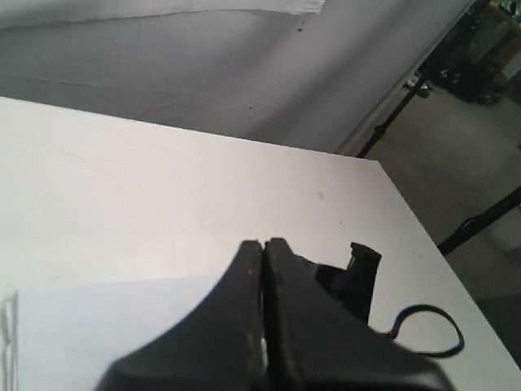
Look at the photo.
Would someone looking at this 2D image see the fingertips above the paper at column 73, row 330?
Yes.

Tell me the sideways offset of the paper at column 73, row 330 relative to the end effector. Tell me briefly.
0.193 m left, more or less.

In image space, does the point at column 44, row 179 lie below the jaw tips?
No.

